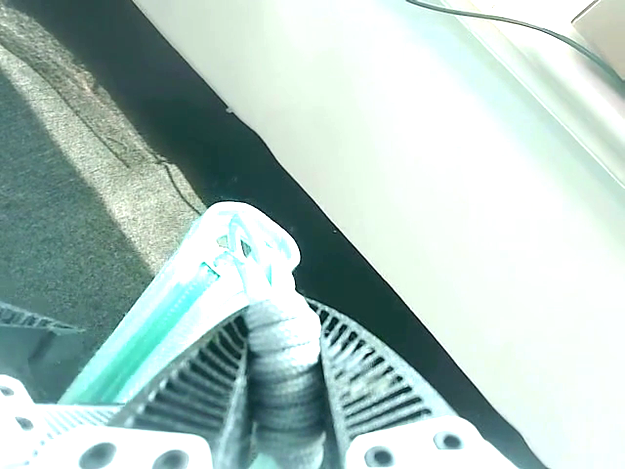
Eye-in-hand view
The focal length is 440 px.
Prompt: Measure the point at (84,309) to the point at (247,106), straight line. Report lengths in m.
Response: 0.253 m.

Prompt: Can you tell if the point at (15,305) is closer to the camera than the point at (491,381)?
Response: Yes.

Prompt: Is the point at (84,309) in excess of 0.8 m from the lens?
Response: No.

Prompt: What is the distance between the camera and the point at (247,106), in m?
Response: 0.462 m.

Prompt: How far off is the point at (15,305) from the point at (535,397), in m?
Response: 0.435 m.

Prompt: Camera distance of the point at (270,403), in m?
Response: 0.102 m.

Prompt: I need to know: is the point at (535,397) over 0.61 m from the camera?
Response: No.

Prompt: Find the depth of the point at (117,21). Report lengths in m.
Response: 0.468 m.

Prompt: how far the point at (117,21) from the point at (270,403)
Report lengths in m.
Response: 0.496 m.

